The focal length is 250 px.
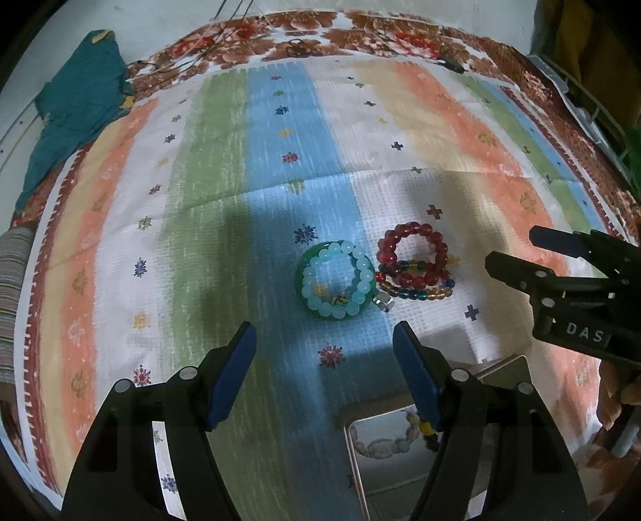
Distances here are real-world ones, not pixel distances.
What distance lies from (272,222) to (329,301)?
0.099 meters

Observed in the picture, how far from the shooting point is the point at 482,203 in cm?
25.9

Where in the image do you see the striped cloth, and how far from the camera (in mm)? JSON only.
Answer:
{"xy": [280, 140], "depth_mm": 295}

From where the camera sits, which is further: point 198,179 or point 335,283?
point 198,179

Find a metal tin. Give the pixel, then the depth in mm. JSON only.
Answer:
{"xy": [409, 449], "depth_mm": 158}

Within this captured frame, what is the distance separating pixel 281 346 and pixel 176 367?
0.102m

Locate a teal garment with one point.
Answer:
(76, 108)

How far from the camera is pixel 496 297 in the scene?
0.700 feet

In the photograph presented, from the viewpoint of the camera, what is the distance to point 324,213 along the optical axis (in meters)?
0.247

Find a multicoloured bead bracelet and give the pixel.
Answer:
(416,292)

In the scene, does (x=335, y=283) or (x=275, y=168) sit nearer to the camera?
(x=335, y=283)

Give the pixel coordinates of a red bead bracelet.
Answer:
[414,254]

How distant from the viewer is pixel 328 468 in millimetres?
152

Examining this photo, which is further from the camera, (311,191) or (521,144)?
(521,144)

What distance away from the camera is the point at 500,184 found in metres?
0.277

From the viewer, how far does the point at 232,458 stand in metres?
0.148

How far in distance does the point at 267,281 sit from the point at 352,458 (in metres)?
0.161

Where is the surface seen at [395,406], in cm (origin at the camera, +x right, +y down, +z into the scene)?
(4.3, 8.6, 12.7)

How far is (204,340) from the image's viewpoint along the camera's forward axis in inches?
7.56

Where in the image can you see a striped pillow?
[12, 273]

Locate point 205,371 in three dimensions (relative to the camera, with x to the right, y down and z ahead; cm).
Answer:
(-4.5, 4.0, 7.9)

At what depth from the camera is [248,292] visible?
214 millimetres

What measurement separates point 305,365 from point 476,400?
0.151 metres
